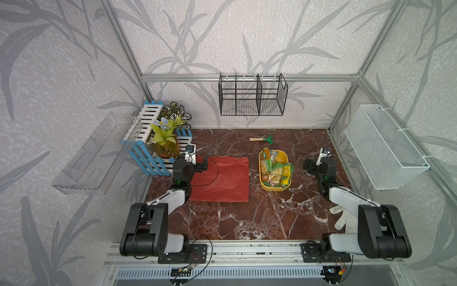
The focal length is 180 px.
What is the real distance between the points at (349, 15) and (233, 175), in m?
0.922
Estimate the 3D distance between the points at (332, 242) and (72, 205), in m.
0.920
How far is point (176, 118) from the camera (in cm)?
91.6
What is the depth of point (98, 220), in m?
0.708
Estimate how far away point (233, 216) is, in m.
0.854
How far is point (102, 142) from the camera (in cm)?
73.2
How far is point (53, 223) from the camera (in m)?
0.540
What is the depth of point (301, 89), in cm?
105.4
